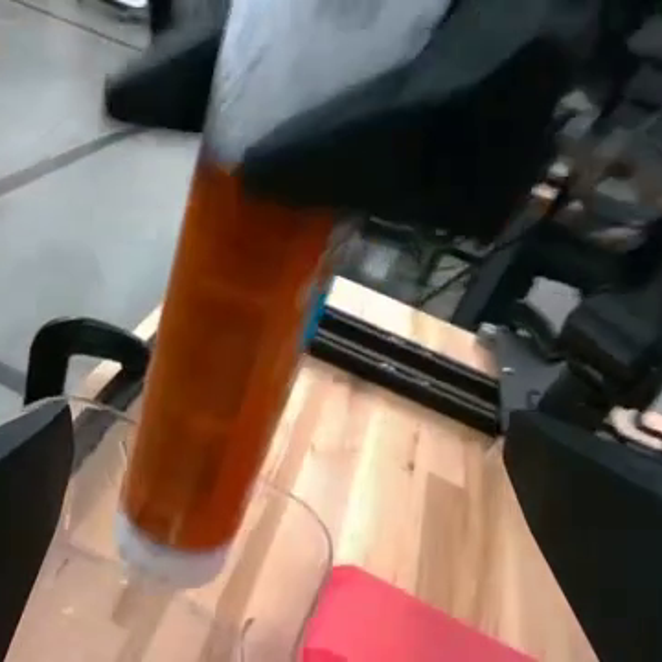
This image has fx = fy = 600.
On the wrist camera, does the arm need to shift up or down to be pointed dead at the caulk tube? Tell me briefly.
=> Go up to aim at the caulk tube.
